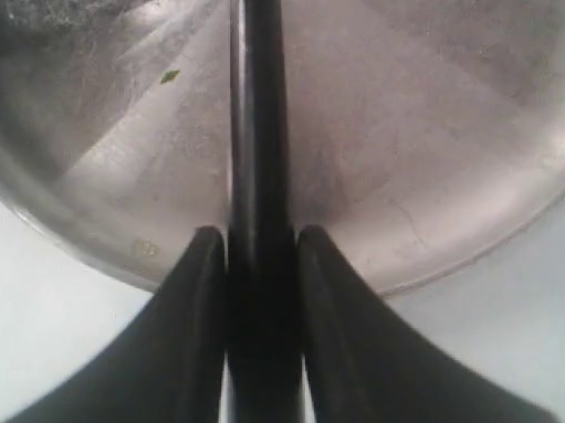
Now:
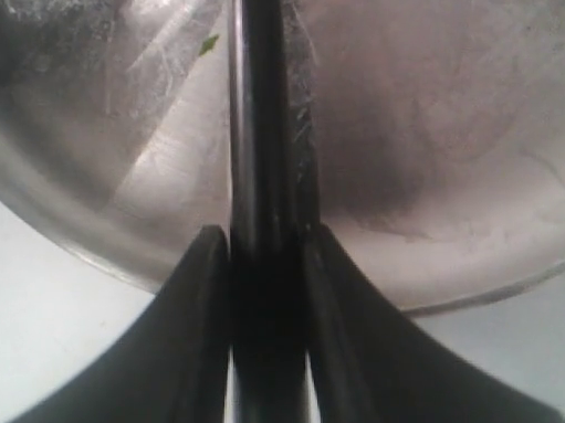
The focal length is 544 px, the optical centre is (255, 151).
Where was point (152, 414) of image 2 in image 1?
on the gripper
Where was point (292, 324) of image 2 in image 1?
on the gripper
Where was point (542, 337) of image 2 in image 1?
hidden
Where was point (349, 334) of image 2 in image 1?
on the gripper
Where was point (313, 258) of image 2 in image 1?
on the gripper
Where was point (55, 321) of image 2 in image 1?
out of view
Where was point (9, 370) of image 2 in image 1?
out of view
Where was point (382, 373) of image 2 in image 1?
on the gripper
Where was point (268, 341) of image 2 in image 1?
on the gripper
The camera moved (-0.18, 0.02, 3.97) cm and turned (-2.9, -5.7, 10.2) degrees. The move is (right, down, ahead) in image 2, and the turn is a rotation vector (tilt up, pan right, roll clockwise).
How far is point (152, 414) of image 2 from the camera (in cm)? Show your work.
Match in image 1: it moves with the camera, so can't triangulate
Depth ~ 6.2 cm
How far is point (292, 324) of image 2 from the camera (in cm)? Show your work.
Match in image 1: it moves with the camera, so can't triangulate
Depth ~ 8.3 cm
